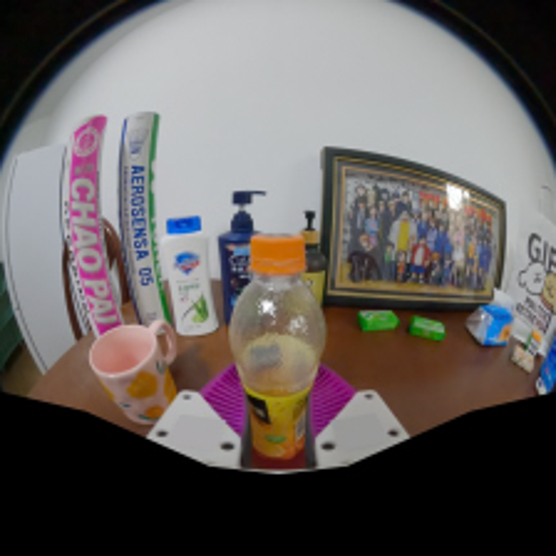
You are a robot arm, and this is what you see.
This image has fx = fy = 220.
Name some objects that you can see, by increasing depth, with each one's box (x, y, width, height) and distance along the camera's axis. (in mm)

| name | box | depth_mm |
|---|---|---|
| pink mug | [89, 320, 87, 104] | 221 |
| white bottle with blue cap | [161, 216, 57, 119] | 309 |
| dark blue pump bottle | [218, 191, 48, 132] | 333 |
| green packet | [410, 315, 34, 25] | 352 |
| green packet | [357, 310, 43, 20] | 392 |
| framed group photo | [320, 146, 186, 164] | 432 |

